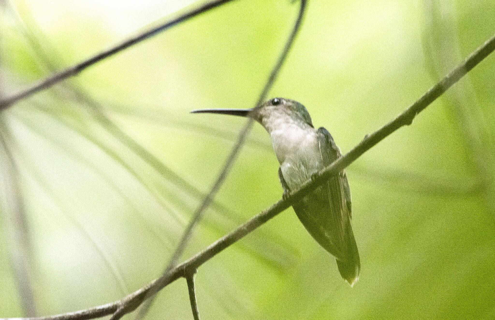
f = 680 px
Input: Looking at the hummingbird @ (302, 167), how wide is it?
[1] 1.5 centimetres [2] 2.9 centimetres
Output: [2]
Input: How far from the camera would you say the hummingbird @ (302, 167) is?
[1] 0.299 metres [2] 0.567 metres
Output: [1]
